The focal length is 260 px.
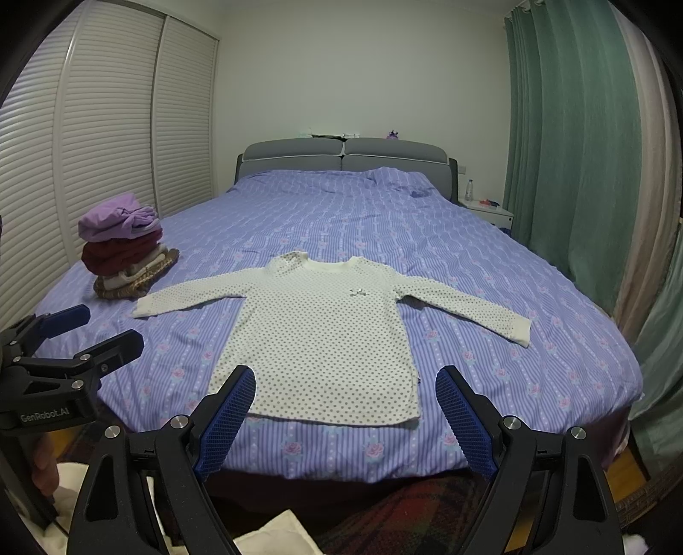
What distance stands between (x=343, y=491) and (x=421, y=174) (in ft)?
5.65

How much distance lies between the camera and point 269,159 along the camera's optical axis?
188.7cm

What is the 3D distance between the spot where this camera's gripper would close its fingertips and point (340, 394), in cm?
20.2

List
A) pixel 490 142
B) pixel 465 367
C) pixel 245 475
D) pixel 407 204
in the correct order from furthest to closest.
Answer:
pixel 490 142
pixel 407 204
pixel 465 367
pixel 245 475

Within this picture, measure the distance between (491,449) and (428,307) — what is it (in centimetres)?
40.5

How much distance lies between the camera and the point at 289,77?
67.70 inches

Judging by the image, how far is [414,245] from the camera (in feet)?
2.21

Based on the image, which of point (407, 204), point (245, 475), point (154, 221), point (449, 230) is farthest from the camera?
point (407, 204)

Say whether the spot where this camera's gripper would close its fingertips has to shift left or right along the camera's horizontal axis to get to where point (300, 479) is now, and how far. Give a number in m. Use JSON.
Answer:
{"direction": "left", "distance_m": 0.056}

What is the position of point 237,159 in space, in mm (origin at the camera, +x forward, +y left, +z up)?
(1959, 934, 1168)

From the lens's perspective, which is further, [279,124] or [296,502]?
[279,124]

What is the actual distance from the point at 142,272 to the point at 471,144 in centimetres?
244.8

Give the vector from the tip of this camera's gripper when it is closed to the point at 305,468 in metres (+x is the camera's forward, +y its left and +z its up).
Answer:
(0.134, 0.049, -0.172)

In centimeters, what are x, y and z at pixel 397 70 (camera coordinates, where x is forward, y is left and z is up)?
(161.9, -44.8, 191.1)

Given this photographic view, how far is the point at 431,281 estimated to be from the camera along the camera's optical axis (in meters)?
0.51

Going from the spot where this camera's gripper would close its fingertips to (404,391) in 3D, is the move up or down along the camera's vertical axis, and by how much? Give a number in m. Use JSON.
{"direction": "down", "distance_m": 0.086}

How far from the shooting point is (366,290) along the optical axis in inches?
19.10

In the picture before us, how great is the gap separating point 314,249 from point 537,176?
1818mm

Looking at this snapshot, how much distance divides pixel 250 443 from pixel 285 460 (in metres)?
0.05

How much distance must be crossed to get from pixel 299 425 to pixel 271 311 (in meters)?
0.21

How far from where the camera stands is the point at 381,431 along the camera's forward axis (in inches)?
10.91

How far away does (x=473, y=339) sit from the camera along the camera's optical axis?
37.9cm

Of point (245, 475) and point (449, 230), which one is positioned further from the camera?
point (449, 230)

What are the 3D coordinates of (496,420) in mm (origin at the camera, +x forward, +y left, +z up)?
(71, -51, -43)

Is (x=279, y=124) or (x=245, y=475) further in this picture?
(x=279, y=124)

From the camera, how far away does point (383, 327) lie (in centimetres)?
40.8

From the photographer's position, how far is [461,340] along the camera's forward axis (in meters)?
0.38
